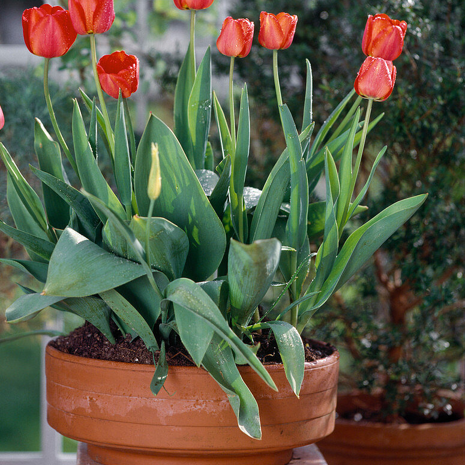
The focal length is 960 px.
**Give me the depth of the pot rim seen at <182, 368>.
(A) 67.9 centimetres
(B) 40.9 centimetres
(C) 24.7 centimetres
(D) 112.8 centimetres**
D

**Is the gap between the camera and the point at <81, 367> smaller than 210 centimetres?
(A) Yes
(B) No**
A

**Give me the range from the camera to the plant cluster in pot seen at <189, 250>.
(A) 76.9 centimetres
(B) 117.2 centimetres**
B

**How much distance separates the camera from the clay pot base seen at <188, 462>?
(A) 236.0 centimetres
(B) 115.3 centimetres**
B

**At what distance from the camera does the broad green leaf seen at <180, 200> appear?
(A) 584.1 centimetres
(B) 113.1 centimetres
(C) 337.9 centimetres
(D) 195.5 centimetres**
B

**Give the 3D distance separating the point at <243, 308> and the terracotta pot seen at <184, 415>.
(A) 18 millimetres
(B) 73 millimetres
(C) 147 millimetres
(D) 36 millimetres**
C

